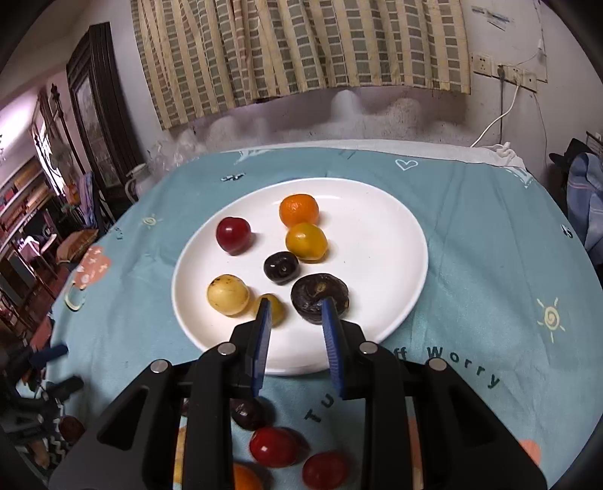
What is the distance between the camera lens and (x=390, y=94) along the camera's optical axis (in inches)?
28.12

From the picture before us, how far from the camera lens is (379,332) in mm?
140

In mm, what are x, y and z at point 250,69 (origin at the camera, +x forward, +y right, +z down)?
(652, -176, -644)

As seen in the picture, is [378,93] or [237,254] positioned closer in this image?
[237,254]

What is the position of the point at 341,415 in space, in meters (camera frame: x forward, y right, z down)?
(0.129, 0.030, 0.118)

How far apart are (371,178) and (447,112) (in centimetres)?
71.9

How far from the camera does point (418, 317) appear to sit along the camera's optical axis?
0.549 feet

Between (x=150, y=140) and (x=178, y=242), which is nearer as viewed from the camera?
(x=178, y=242)

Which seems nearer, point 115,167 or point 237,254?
point 237,254

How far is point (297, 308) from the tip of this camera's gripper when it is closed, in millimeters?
52

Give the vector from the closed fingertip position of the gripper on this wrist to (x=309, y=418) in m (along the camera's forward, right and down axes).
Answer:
(0.002, 0.006, 0.086)

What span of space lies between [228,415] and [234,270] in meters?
0.213

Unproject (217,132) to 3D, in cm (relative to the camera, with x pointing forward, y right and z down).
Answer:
(105.1, -42.4, -59.4)

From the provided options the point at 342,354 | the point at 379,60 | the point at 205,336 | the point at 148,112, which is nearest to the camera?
the point at 342,354

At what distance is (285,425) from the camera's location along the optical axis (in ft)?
0.427

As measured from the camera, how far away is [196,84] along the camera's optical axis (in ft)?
2.768

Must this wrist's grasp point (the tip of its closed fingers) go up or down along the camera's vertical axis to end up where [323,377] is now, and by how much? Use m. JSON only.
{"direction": "down", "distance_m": 0.062}

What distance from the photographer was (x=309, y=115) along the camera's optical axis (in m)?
0.883

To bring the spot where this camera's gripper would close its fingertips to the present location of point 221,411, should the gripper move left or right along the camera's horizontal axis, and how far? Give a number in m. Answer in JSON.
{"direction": "left", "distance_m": 0.021}

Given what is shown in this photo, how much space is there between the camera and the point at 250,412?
0.408ft

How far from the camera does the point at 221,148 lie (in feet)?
3.668

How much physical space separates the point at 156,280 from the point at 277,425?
237 millimetres

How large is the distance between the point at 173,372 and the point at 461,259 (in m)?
0.244

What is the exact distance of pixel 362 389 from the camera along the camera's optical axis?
0.204 feet

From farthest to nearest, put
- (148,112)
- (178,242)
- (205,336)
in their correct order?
(148,112), (178,242), (205,336)

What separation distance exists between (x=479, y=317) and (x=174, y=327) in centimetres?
29.5

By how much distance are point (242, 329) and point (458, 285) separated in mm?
190
